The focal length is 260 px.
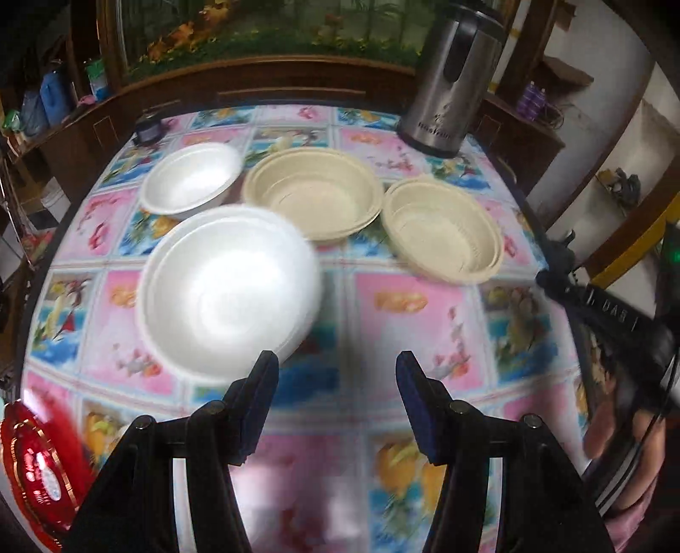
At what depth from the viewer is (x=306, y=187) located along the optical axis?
0.998ft

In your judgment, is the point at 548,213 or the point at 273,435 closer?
the point at 273,435

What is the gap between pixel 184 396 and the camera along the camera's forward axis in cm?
18.3

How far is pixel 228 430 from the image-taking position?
2.72 inches

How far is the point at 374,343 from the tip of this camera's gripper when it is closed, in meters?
0.105

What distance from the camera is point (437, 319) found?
0.248m

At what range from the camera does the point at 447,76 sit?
255 millimetres

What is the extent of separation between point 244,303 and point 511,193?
48.3 centimetres

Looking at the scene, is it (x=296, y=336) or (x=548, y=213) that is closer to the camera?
(x=296, y=336)

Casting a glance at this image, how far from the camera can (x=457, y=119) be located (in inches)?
13.08

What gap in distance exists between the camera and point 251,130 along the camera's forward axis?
1.230 ft

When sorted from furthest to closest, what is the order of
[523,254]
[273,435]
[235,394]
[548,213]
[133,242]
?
[548,213] → [523,254] → [133,242] → [273,435] → [235,394]

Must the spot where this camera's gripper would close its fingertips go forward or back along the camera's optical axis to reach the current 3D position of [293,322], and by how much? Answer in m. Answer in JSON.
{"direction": "forward", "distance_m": 0.060}

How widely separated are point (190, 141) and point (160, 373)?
0.386 metres

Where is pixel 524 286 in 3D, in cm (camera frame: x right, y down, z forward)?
(25.1, -0.2, 28.6)

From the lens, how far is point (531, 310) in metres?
0.269

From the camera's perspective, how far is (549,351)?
24.4 centimetres

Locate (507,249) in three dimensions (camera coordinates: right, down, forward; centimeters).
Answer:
(24.3, -5.6, 31.4)

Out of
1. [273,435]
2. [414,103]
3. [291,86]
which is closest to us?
[273,435]

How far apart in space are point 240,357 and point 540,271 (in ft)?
0.883

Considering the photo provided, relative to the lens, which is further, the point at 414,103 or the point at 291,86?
the point at 291,86

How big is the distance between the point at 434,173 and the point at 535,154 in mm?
1253

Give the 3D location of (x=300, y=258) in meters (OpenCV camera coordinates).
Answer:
(-0.029, -0.023, 0.203)

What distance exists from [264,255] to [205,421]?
0.582 ft

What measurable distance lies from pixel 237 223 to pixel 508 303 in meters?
0.310

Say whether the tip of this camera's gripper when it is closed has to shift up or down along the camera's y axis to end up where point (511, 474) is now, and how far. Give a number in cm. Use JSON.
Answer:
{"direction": "down", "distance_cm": 2.2}

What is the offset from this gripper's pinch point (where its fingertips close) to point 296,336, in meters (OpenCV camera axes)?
(-0.026, -0.003, 0.040)
